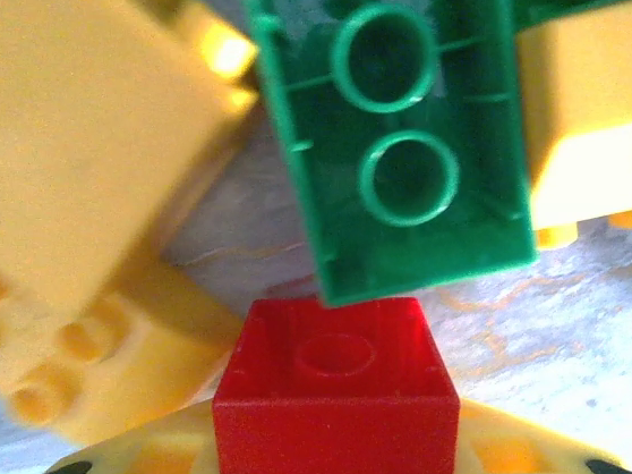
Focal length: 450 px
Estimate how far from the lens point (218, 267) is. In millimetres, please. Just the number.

90

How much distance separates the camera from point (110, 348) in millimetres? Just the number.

72

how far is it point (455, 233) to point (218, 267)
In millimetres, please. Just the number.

48

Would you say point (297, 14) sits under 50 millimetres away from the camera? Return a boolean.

False

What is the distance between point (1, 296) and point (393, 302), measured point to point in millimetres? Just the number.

64

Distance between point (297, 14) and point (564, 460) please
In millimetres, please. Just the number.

77

